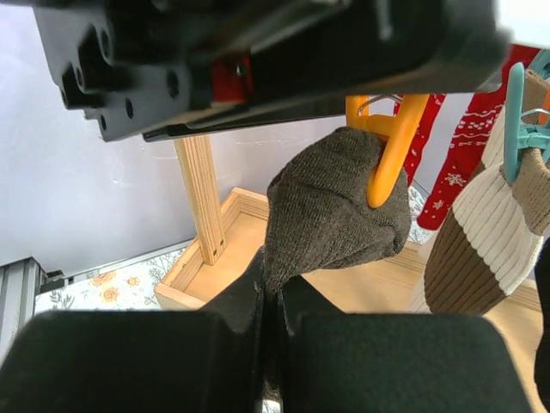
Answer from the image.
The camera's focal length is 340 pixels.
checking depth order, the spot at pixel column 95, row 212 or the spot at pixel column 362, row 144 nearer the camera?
The spot at pixel column 362, row 144.
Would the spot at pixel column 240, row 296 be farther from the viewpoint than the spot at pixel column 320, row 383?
Yes.
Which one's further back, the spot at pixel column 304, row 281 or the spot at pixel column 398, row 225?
The spot at pixel column 398, row 225.
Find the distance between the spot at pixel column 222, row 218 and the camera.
22.3 inches.
